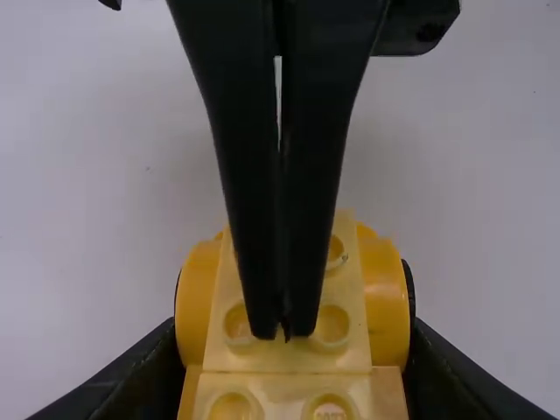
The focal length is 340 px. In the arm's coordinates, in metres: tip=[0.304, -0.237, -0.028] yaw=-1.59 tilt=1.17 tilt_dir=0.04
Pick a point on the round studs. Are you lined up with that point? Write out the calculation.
Round studs: at (332, 324)
Where the gripper would land if it went straight down: (289, 337)
Gap right in the picture ~ 0.012 m
Gap up in the picture ~ -0.008 m, ignoring height (the point only appears above the landing spot because of the viewpoint)
Picture right, in the arm's axes = (cos(yaw), sin(yaw)) = (cos(-1.59), sin(-1.59)) = (-0.019, -1.000)
Picture up, in the arm's axes = (-sin(yaw), cos(yaw)) = (1.000, -0.019)
Move = gap right * picture right + gap up * picture up = 0.012 * (-0.019, -1.000) + (-0.008) * (1.000, -0.019) = (-0.008, -0.012) m
New position = tip + move = (0.304, -0.237) + (-0.008, -0.012) = (0.296, -0.249) m
Length of the move = sqrt((-0.008)**2 + (-0.012)**2) = 0.014 m
Lined up (within 0.02 m)? 0.014 < 0.02, so yes
